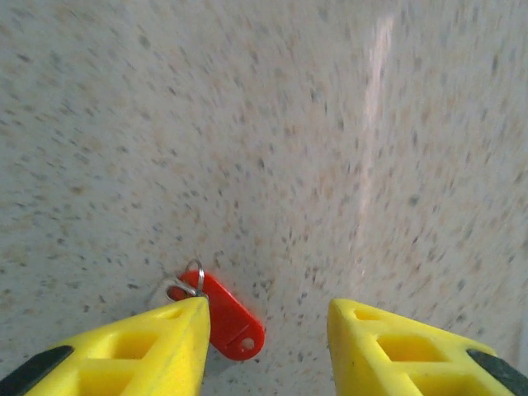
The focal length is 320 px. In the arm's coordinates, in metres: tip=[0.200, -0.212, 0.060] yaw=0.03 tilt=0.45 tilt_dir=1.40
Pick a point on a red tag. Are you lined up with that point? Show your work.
Red tag: pixel (237, 332)
Where the gripper would land: (258, 270)
Gap right in the picture ≈ -0.010 m
Gap up in the picture ≈ -0.027 m
Picture right, in the arm's axes = (cos(yaw), sin(yaw)) = (cos(0.03), sin(0.03)) = (1.000, 0.030)
Picture up, in the arm's axes = (-sin(yaw), cos(yaw)) = (-0.030, 1.000)
Move = gap right × picture right + gap up × picture up = -0.010 × (1.000, 0.030) + (-0.027) × (-0.030, 1.000) = (-0.009, -0.027) m
New position = tip + move = (0.200, -0.212) + (-0.009, -0.027) = (0.191, -0.239) m
Distance to move = √((-0.009)² + (-0.027)²) = 0.028 m
Lined up (within 0.02 m)? 0.028 ≥ 0.02, so no
